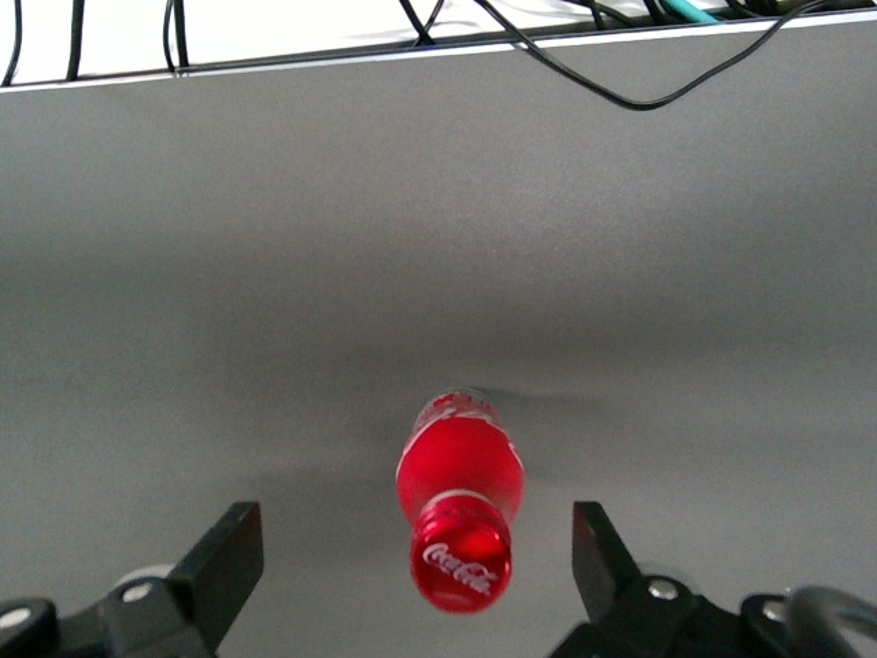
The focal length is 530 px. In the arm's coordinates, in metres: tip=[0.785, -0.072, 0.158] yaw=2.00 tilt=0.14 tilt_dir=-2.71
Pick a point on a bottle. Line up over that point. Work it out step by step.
Bottle: pixel (461, 472)
Going straight down, the gripper lands at: (411, 511)
Error right in the picture ≈ 0.015 m
Error up in the picture ≈ 0.006 m
Picture right, in the arm's axes = (cos(yaw), sin(yaw)) = (cos(2.00), sin(2.00)) = (-0.416, 0.909)
Picture up, in the arm's axes = (-sin(yaw), cos(yaw)) = (-0.909, -0.416)
Move = error right · picture right + error up · picture up = 0.015 · (-0.416, 0.909) + 0.006 · (-0.909, -0.416) = (-0.012, 0.011) m
New position = tip + move = (0.785, -0.072) + (-0.012, 0.011) = (0.773, -0.061) m
Distance to move = √((-0.012)² + 0.011²) = 0.016 m
Lined up before the move (within 0.02 m)? 0.016 < 0.02, so yes
